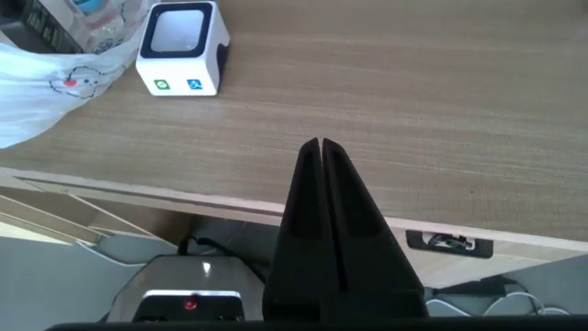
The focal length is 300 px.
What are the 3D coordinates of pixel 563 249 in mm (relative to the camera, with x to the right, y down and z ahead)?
(286, 90, 316)

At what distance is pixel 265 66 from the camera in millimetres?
426

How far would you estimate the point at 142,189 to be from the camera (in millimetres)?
366

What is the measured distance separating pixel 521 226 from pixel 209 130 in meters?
0.369

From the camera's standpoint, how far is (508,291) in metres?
1.056

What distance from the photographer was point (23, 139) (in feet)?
1.197

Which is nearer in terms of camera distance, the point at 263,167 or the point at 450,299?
the point at 263,167

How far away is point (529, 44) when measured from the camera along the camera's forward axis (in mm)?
414

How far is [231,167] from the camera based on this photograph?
1.182 feet

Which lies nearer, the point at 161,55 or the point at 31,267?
the point at 161,55

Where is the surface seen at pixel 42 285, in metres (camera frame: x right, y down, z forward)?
(-0.853, 0.411, 1.016)

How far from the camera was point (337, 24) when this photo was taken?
0.455m

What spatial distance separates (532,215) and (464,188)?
2.74 inches

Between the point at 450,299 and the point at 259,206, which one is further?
the point at 450,299

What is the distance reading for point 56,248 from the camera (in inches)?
42.08

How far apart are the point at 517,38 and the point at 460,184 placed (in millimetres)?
255

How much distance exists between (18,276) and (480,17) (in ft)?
4.901

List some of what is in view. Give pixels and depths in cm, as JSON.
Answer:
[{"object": "scanner", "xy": [179, 48], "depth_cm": 37.9}]
